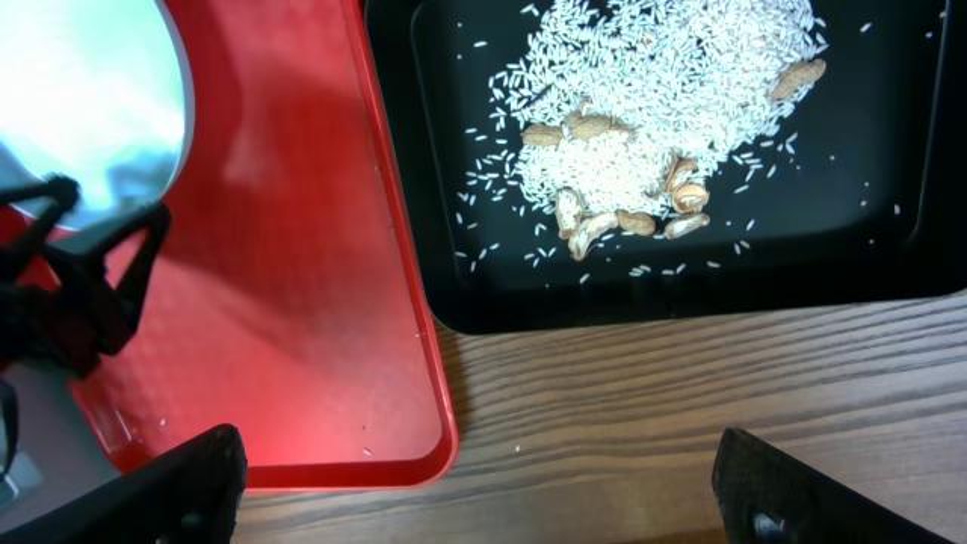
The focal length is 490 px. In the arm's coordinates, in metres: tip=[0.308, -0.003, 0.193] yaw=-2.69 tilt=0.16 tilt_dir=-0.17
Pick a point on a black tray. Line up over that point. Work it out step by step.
Black tray: pixel (878, 118)
Where the gripper would land: (527, 219)
Gap right in the picture ≈ 0.169 m
Gap up in the picture ≈ 0.057 m
Picture right, in the arm's axes = (cos(yaw), sin(yaw)) = (cos(-2.69), sin(-2.69)) = (-0.900, -0.436)
Picture up, in the arm's axes = (-sin(yaw), cos(yaw)) = (0.436, -0.900)
Move = gap right × picture right + gap up × picture up = 0.169 × (-0.900, -0.436) + 0.057 × (0.436, -0.900) = (-0.127, -0.125) m
New position = tip + move = (0.308, -0.003) + (-0.127, -0.125) = (0.181, -0.128) m
Length of the move = √((-0.127)² + (-0.125)²) = 0.178 m
Already lined up (within 0.02 m)? 0.178 ≥ 0.02, so no
